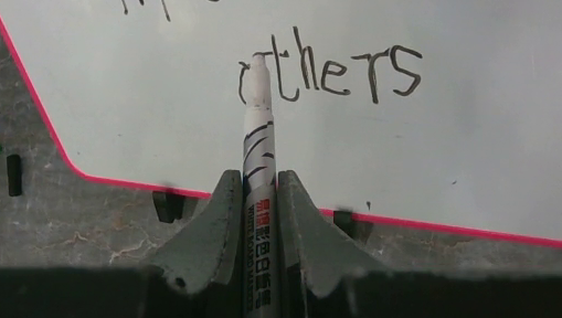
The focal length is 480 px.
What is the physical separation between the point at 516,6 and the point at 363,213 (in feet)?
0.568

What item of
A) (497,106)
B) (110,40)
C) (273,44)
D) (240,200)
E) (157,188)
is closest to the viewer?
(240,200)

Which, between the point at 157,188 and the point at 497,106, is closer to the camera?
the point at 497,106

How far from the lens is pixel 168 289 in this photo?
0.033 metres

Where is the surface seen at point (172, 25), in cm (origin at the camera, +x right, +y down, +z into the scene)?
(-6.9, -8.5, 29.8)

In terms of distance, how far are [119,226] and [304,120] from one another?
8.90 inches

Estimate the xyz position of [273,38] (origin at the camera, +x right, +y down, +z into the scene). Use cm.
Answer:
(-0.5, -7.2, 28.0)

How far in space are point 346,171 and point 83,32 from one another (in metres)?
0.208

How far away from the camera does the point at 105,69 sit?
0.342 meters

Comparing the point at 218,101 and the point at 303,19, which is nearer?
the point at 303,19

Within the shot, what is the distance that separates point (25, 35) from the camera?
1.141 feet

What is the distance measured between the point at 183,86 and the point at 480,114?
0.625ft

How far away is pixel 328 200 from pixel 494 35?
0.162 metres

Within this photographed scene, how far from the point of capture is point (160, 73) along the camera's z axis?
12.88 inches

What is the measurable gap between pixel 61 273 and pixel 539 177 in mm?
296

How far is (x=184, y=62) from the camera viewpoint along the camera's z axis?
31.3 centimetres

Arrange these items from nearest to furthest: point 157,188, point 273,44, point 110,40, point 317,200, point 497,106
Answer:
point 497,106 < point 273,44 < point 110,40 < point 317,200 < point 157,188

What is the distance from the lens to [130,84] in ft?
1.126

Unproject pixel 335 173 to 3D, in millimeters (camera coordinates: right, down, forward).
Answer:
(37, 10, 331)

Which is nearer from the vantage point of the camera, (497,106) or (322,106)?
(497,106)

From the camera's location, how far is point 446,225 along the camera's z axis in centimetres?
32.6

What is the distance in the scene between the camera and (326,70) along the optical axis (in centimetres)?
28.1

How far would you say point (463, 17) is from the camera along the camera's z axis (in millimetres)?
236
